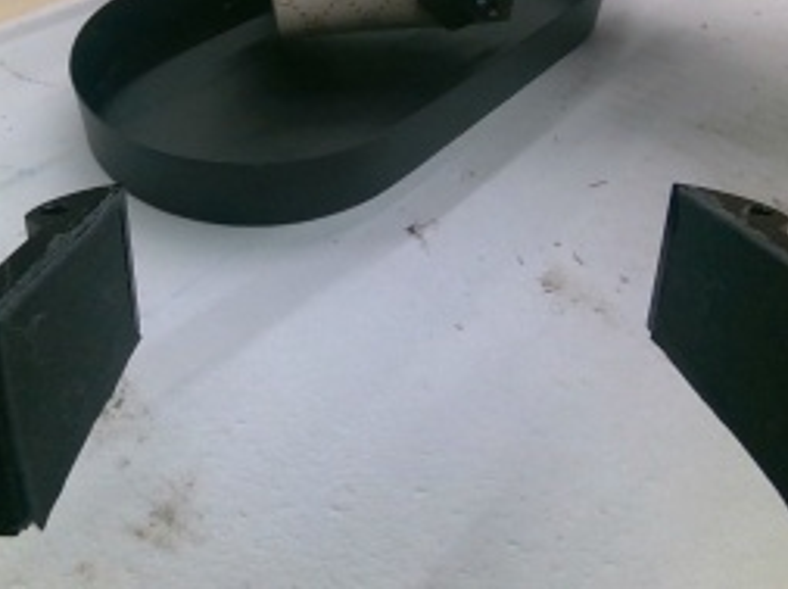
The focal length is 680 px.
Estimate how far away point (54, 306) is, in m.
0.078
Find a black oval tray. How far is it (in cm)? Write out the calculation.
Pixel: (256, 129)
Endpoints: (75, 84), (505, 97)
Span in the image = sqrt((505 - 75)^2 + (97 - 84)^2) = 430 px
True span: about 18.3 cm
Distance from the camera = focal length * true span / span in the image = 680 * 18.3 / 430 = 28.9 cm
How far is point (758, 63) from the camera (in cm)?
33.5
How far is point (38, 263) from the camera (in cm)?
7.9
